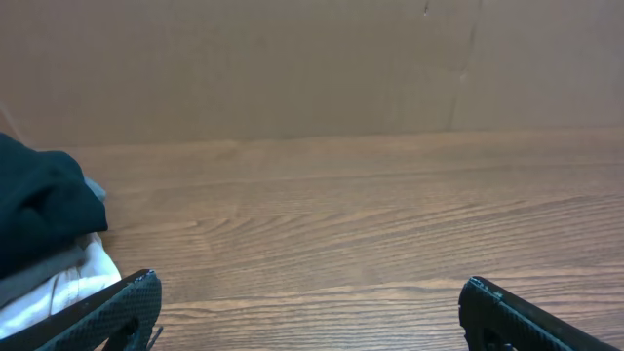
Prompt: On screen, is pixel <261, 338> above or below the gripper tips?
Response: below

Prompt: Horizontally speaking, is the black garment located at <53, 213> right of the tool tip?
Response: no

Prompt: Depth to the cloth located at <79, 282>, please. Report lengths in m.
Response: approx. 0.273 metres

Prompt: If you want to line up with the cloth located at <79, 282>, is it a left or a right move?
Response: left

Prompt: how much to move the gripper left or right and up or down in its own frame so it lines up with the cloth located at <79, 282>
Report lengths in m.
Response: left by 0.203 metres; down by 0.131 metres

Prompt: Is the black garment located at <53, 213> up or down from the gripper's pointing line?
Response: down

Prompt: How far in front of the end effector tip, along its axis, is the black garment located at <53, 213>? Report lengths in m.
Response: approx. 0.129 metres

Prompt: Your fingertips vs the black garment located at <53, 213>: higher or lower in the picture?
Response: lower

